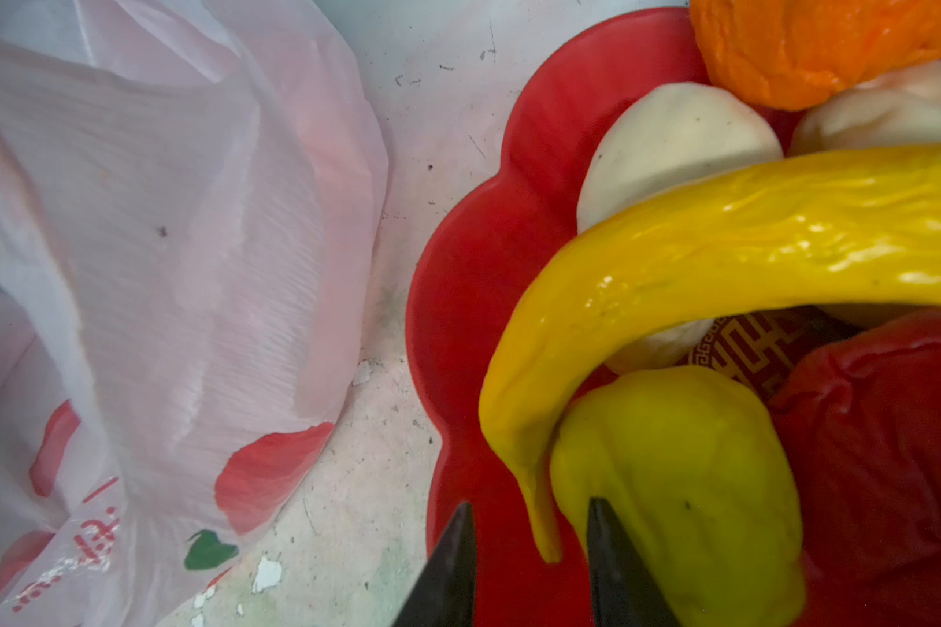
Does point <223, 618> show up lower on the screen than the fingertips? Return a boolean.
True.
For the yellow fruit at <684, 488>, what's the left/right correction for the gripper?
Roughly 0.036m to the right for the yellow fruit at <684, 488>.
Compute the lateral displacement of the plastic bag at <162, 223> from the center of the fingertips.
Best guess: 0.088m to the left.
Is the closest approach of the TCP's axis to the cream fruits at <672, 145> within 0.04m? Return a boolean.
false
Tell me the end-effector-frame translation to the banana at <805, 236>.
Measured from the fingertips in the gripper's frame, the banana at <805, 236> lies 0.051m to the right, 0.065m up and 0.006m forward.
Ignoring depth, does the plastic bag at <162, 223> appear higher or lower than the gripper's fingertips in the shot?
The plastic bag at <162, 223> is higher in the shot.
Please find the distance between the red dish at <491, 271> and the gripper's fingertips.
It measures 0.081m.
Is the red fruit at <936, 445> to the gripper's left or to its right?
Looks like right.
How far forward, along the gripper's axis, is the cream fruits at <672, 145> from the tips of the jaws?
0.054m along the approach axis.
